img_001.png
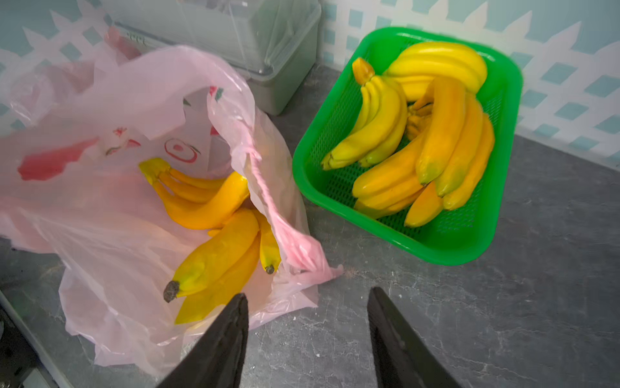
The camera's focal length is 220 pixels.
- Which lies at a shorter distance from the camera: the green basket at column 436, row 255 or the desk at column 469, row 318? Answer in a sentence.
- Out of the green basket at column 436, row 255 and the desk at column 469, row 318, closest to the camera is the green basket.
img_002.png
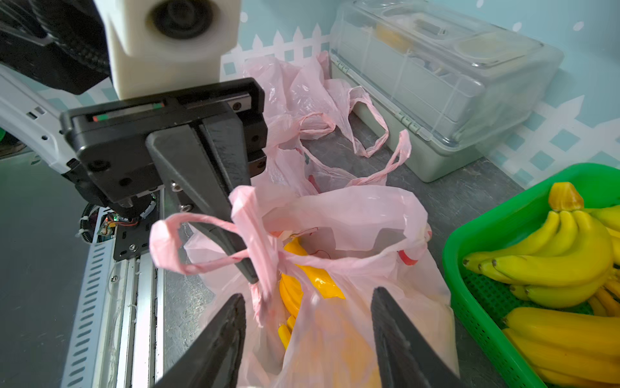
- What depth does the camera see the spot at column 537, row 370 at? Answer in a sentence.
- Relative to the camera, the spot at column 537, row 370 sits at a depth of 25.6 centimeters.
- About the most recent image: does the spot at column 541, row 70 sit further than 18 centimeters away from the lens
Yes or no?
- yes
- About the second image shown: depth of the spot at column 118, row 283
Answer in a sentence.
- The spot at column 118, row 283 has a depth from the camera of 36.0 centimeters.
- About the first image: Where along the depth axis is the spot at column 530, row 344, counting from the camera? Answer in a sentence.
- The depth of the spot at column 530, row 344 is 29.3 centimeters.
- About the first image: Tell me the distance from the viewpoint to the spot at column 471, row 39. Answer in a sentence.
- The camera's distance to the spot at column 471, row 39 comes out to 39.0 centimeters.
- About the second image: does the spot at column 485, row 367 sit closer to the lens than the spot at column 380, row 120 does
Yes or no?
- yes
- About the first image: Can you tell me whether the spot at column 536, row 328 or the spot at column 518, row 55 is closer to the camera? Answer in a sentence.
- Comparing the spot at column 536, row 328 and the spot at column 518, row 55, the smaller distance from the camera belongs to the spot at column 536, row 328.
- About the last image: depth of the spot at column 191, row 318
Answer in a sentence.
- The spot at column 191, row 318 is at a depth of 32.9 centimeters.
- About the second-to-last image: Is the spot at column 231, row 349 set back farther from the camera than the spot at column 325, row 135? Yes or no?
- no
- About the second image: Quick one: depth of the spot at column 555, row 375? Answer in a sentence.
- The spot at column 555, row 375 lies at roughly 25.2 centimeters from the camera.
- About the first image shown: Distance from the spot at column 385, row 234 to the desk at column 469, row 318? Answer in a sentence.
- In the real scene, the desk at column 469, row 318 and the spot at column 385, row 234 are separated by 18.5 centimeters, point to point.
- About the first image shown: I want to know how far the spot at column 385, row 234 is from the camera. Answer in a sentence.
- The spot at column 385, row 234 appears at a camera distance of 27.0 centimeters.
